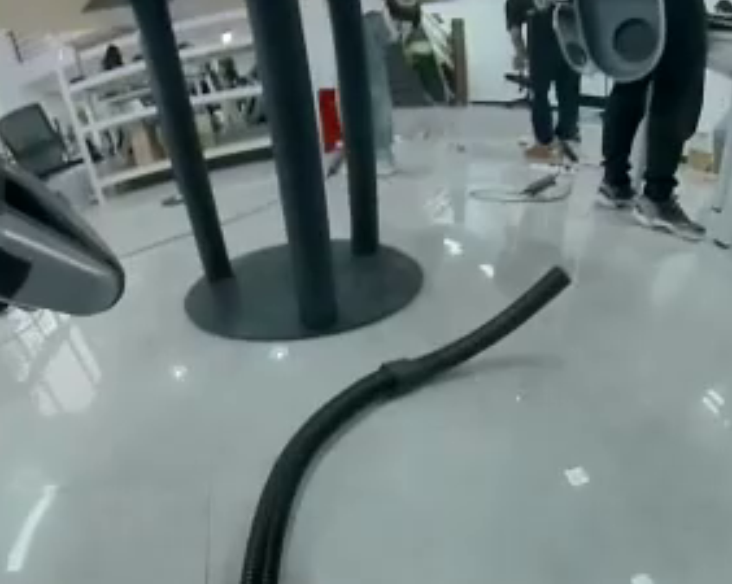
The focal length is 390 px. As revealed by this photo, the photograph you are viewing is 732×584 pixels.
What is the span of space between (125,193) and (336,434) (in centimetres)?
343.2

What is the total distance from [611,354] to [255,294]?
0.719 meters

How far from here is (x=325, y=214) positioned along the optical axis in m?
0.702

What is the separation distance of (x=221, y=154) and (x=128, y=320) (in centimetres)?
277.9

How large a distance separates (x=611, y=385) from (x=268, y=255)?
0.877 metres

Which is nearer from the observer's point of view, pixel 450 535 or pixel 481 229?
pixel 450 535

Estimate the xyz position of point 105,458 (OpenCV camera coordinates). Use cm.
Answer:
(-36.8, 21.9, 44.2)

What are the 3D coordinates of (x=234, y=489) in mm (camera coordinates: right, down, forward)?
(-151, 229, 405)

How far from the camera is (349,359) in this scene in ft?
2.139

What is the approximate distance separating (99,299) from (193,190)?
826mm

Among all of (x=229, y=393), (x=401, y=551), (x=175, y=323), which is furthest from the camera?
(x=175, y=323)

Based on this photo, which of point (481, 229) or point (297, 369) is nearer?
point (297, 369)

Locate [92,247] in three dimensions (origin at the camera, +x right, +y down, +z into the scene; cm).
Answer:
(-12.4, -2.8, 16.1)

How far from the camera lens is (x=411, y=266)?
1.003 meters

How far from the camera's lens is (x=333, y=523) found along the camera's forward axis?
36.9 centimetres

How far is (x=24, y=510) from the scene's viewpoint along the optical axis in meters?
0.346

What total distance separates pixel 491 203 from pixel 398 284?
0.878 meters

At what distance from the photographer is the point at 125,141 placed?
3.188 m

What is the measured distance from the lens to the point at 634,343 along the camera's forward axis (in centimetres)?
70.7

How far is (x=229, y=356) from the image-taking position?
0.668 m

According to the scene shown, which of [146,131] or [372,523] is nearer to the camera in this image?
[372,523]

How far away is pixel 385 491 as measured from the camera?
0.410 meters

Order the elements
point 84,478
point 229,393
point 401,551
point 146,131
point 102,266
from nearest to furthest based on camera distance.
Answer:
point 102,266
point 401,551
point 84,478
point 229,393
point 146,131
